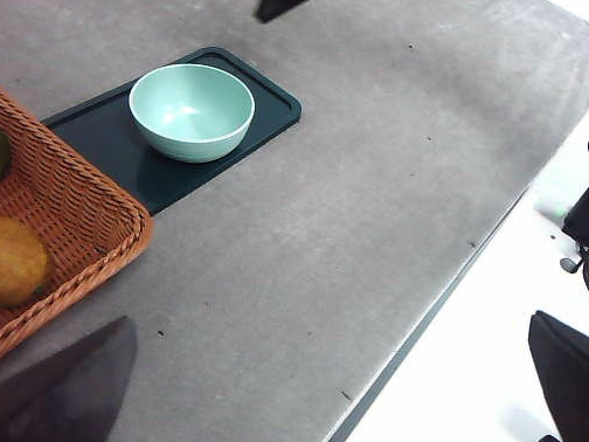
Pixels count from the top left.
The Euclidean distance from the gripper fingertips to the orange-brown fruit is 36.2 centimetres.
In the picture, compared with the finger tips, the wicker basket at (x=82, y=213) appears higher.
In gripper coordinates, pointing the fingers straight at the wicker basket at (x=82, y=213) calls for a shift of 21.7 centimetres left and 9.9 centimetres down.
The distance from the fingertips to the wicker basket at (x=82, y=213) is 39.9 centimetres.
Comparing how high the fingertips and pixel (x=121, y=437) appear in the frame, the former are higher.
